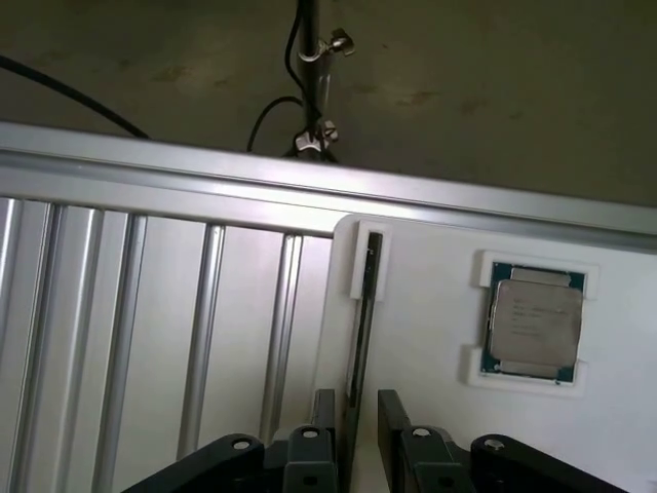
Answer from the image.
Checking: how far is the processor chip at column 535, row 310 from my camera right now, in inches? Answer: 7.4 inches
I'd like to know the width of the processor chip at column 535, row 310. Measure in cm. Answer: 4.3 centimetres
